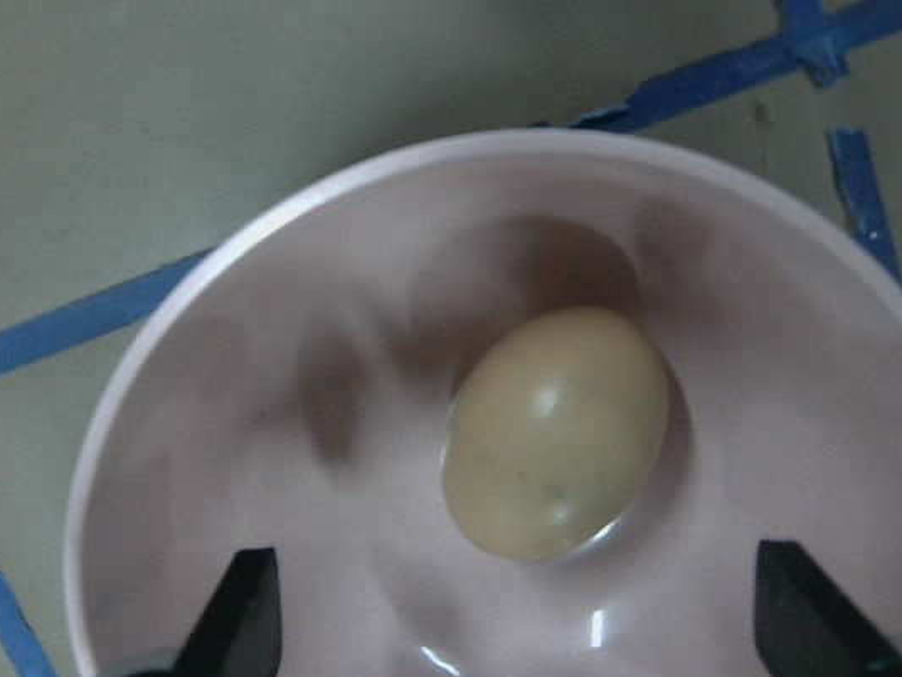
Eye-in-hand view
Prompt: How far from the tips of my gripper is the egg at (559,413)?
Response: 3.4 cm

